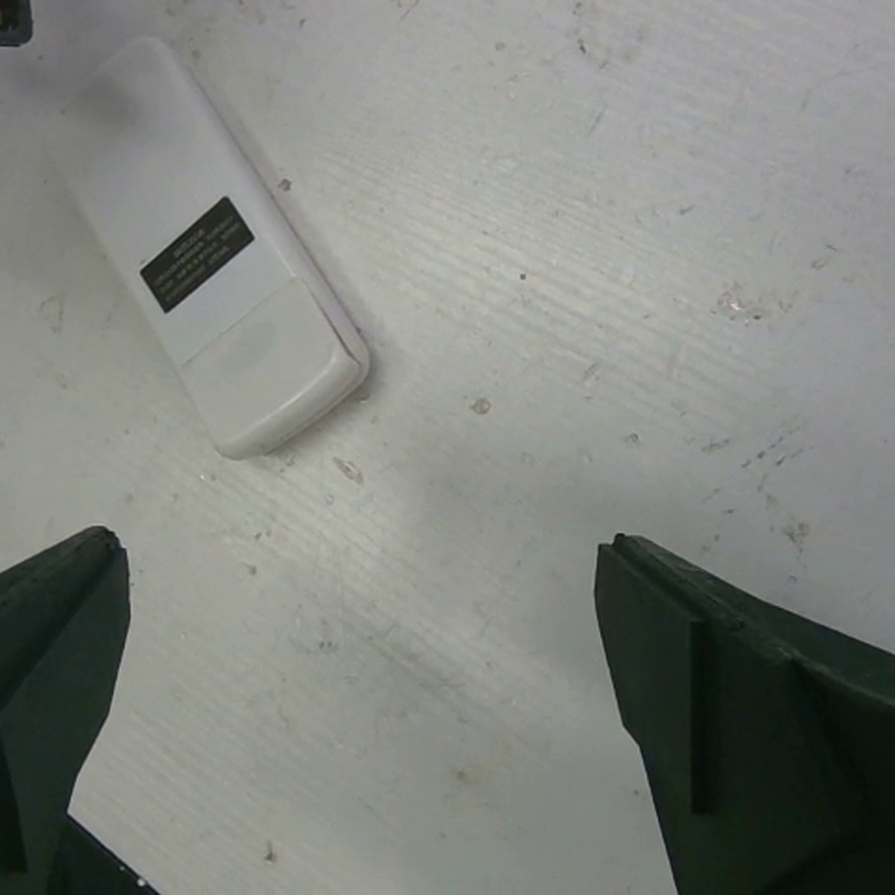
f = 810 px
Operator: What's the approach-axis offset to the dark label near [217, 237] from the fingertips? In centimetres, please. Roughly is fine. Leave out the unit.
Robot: 12
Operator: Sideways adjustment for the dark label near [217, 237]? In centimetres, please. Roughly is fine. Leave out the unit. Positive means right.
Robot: -5
